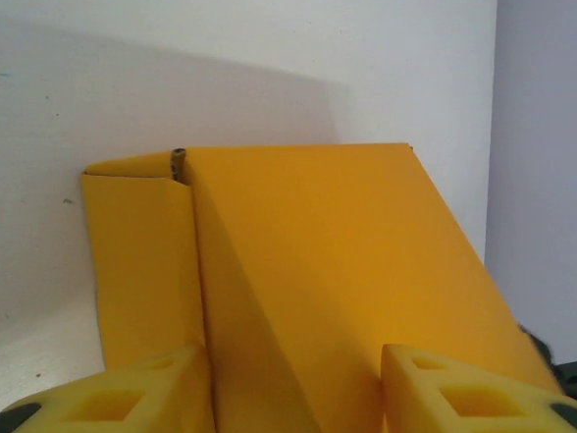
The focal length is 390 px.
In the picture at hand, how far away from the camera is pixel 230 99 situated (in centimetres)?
16.4

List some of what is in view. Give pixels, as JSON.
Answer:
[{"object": "wide sloping panel", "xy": [339, 262]}]

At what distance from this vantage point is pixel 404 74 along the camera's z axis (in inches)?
13.47

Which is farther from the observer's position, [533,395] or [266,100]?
[266,100]

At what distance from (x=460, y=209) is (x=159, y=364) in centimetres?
50.1

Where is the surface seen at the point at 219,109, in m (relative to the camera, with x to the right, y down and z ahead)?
(-0.029, -0.044, 0.159)

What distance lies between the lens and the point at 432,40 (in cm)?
40.1

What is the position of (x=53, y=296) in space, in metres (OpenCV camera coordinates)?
(-0.067, 0.023, 0.106)

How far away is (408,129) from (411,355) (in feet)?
0.997

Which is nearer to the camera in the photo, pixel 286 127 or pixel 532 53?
pixel 286 127

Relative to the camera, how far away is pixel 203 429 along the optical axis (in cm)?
9.4

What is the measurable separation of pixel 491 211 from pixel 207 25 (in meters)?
0.615

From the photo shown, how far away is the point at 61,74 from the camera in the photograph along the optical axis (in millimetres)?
106

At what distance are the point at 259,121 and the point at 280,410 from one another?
0.130 m

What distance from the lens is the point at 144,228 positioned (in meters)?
0.098

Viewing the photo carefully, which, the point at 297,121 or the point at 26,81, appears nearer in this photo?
the point at 26,81

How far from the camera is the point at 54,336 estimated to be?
10.7 cm

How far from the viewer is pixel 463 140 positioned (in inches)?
20.12
